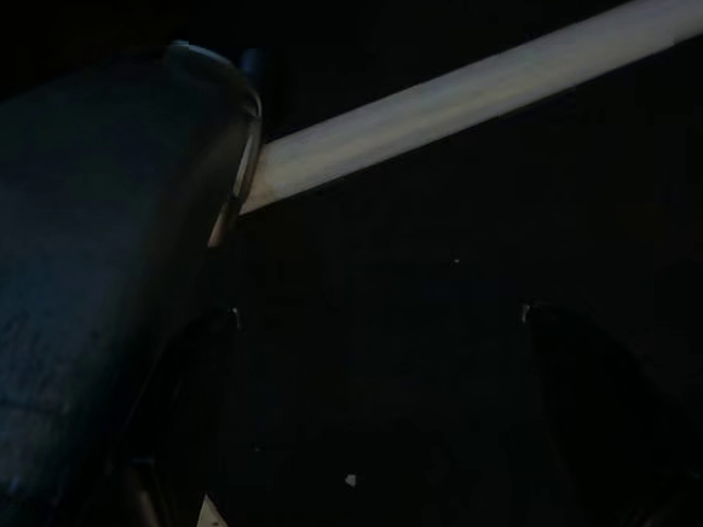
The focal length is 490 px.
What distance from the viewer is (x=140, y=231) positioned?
3.33 inches

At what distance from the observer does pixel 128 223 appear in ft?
0.277

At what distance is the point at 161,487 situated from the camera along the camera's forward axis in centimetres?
6.5

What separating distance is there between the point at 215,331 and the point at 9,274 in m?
0.033

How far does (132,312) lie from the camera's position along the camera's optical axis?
78 millimetres

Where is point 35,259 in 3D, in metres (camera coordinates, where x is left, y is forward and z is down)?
(0.049, 0.074, -0.001)

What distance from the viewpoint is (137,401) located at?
0.069 meters

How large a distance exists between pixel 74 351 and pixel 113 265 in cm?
1.5

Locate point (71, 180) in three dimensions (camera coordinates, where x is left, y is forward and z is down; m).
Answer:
(0.050, 0.086, -0.015)

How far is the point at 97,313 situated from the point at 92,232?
1.5 centimetres

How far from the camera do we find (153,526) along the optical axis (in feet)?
0.211

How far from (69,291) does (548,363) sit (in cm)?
8.7

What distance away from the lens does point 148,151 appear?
0.097 metres

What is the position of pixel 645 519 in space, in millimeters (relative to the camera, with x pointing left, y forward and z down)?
(-39, 67, 34)

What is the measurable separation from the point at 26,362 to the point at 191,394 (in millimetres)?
23

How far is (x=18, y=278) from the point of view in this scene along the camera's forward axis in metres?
0.072

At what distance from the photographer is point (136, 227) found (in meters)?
0.085
